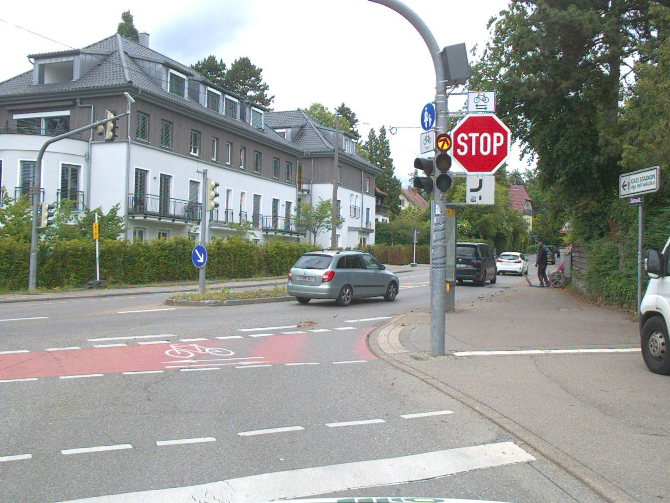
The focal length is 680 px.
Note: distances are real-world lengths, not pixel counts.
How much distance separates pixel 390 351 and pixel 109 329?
539cm

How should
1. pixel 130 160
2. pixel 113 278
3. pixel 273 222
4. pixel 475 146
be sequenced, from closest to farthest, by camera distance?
pixel 475 146 < pixel 113 278 < pixel 130 160 < pixel 273 222

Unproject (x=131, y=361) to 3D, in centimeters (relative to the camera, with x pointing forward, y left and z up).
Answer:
(920, 274, -140)

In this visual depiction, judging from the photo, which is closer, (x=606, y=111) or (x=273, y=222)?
(x=606, y=111)

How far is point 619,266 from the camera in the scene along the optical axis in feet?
57.9

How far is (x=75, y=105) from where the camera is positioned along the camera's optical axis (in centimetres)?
3791

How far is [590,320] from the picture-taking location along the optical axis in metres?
14.5

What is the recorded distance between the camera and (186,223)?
39803 millimetres

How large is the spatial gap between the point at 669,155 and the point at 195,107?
108ft

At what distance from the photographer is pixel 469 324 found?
46.2 ft

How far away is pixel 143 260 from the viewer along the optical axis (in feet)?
99.5

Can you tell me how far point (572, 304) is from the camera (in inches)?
721

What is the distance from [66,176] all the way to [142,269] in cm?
1596

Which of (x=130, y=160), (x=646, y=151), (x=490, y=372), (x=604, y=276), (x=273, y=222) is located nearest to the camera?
(x=490, y=372)

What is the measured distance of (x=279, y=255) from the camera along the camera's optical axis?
125 feet

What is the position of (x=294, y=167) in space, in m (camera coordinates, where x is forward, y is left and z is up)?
(54.95, 3.30, 6.48)

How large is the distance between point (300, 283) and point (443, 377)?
10170 millimetres

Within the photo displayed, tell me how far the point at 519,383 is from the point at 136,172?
3273 cm

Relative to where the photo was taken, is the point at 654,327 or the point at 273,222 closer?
the point at 654,327

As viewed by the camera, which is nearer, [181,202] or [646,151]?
[646,151]

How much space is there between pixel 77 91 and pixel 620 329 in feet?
107

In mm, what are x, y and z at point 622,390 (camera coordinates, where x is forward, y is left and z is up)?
(7494, -3220, -1482)

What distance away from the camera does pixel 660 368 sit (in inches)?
344
